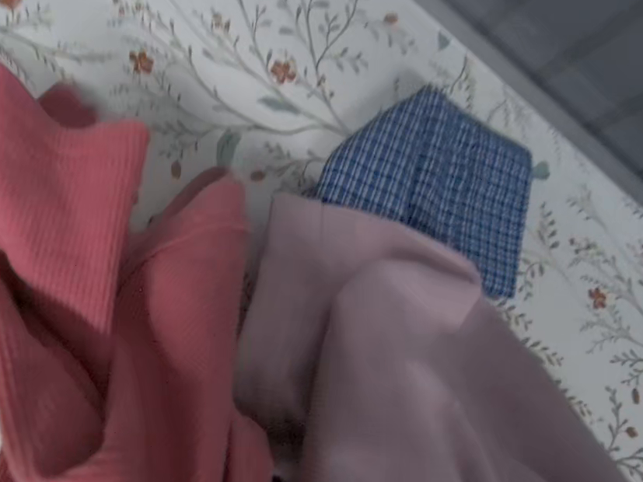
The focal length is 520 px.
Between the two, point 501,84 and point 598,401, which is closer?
point 598,401

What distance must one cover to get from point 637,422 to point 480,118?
218 mm

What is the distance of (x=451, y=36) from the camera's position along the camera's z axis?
432mm

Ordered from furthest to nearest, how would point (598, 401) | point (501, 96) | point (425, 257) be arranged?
point (501, 96) > point (598, 401) > point (425, 257)

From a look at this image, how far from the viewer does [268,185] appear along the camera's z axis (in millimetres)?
324

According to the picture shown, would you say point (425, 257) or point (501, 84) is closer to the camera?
point (425, 257)

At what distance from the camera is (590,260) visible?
428 millimetres

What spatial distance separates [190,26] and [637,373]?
0.369 meters

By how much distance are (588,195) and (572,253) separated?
0.148 feet

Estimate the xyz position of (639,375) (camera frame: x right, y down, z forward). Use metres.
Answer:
(0.208, 0.091, 0.420)

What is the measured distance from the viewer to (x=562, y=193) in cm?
43.2

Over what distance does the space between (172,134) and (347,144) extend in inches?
4.08

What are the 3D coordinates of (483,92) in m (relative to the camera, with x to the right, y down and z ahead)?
(0.103, -0.092, 0.423)

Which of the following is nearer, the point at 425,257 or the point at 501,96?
the point at 425,257

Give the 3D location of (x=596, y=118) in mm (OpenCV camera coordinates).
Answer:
(197, -81, 484)

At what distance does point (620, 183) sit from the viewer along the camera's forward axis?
0.471 metres

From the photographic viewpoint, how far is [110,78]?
294 millimetres

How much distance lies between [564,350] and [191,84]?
0.293 m

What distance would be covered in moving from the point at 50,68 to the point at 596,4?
35.5 cm

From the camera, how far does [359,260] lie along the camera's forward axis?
0.896ft

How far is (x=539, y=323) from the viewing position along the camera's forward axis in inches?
15.44

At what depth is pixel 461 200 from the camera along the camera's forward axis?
37.5 centimetres

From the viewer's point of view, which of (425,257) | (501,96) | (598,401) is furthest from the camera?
(501,96)
